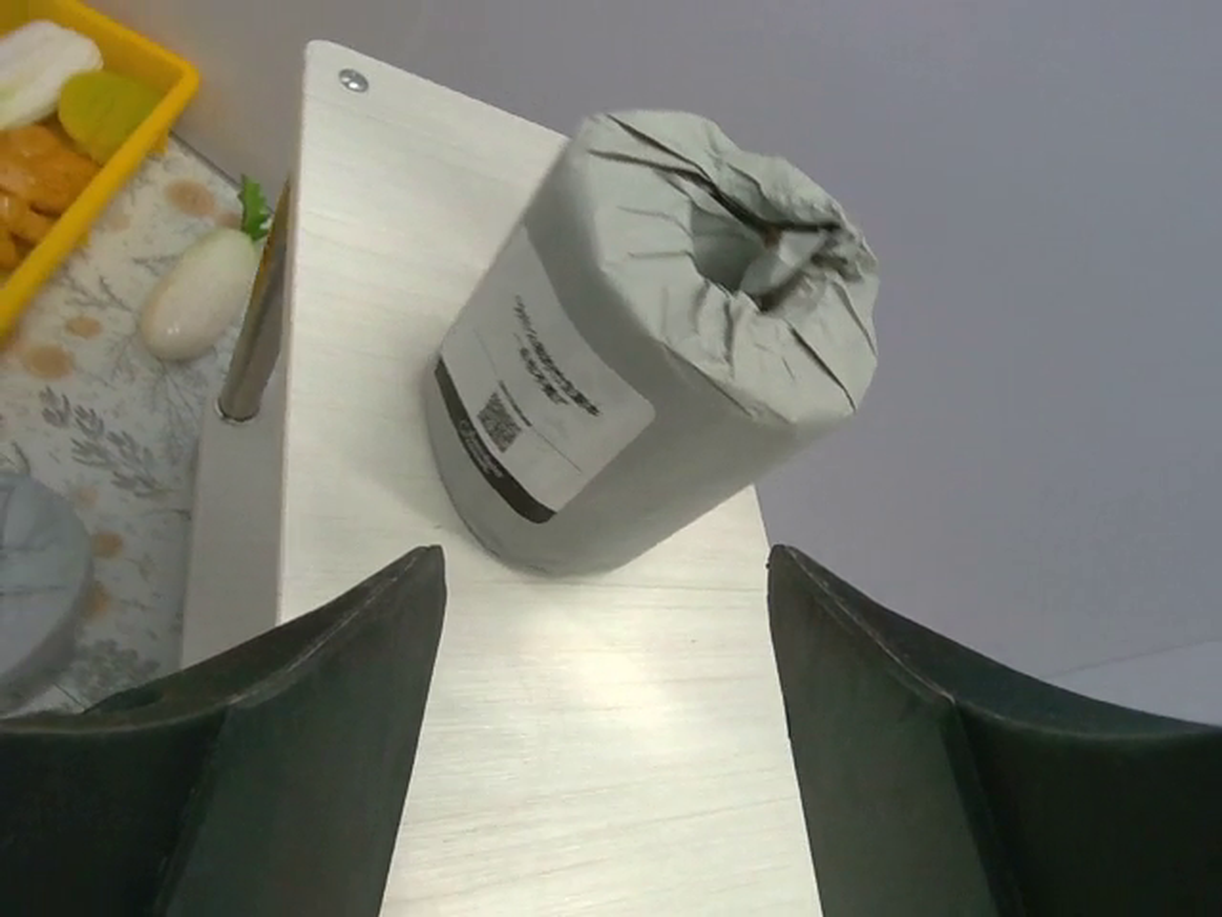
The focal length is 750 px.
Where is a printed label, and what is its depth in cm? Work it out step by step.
Position in the image: (541, 411)
Edges: (469, 304), (593, 476)
Apparent size = √((593 - 469)² + (476 - 304)²) = 212 px
Actual size ≈ 6.2 cm
Distance = focal length · actual size / apparent size = 750 · 6.2 / 212 = 21.9 cm
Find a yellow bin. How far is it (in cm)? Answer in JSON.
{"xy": [128, 52], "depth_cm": 61.3}
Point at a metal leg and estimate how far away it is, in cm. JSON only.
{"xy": [256, 348], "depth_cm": 45.3}
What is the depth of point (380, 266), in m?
0.28
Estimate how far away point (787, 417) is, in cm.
18.2
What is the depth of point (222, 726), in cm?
6.6
